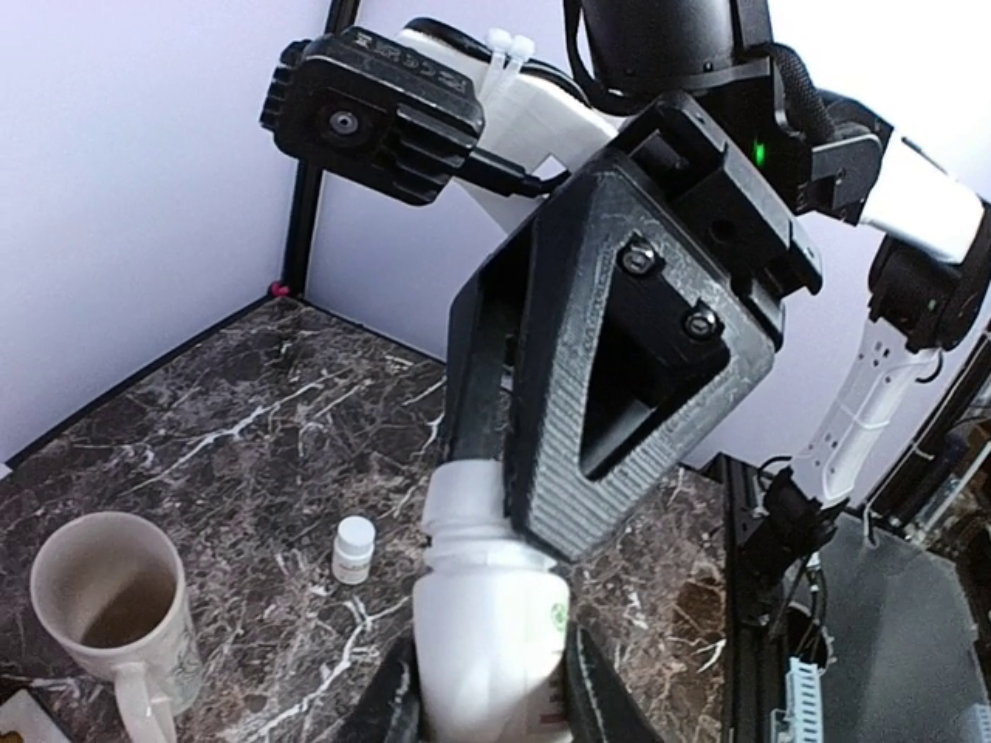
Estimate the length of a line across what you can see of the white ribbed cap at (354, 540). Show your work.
Physical size ≈ 3.3 cm
Endpoints: (351, 556), (360, 516)
Size in pixels = √((360 − 351)² + (556 − 516)²) = 41 px
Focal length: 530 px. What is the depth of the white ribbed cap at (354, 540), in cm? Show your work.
Depth = focal length × physical size ÷ size in pixels = 530 × 3.3 ÷ 41 = 42.7 cm
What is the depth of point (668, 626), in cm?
46.2
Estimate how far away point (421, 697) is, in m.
0.078
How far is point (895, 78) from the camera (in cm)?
43.4
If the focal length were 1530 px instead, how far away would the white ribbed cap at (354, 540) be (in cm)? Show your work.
Depth = focal length × physical size ÷ size in pixels = 1530 × 3.3 ÷ 41 = 123.1 cm
